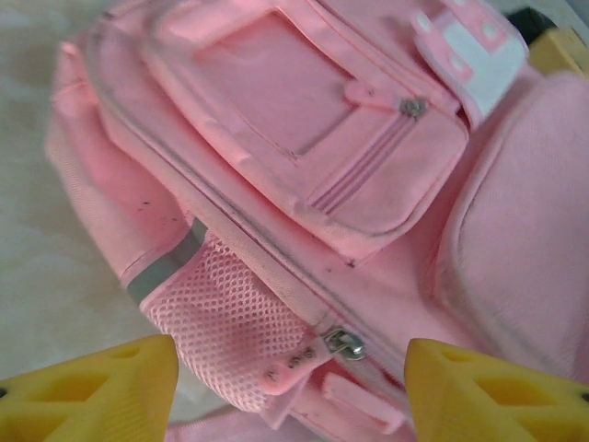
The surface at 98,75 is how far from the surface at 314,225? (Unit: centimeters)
roughly 11.9 cm
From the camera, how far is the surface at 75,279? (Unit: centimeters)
roughly 19.2 cm
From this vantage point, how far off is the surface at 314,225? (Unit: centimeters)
roughly 15.5 cm
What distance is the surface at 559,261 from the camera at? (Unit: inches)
roughly 7.3 in
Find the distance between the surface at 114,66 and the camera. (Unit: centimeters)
roughly 16.8 cm
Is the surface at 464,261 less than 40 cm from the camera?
yep
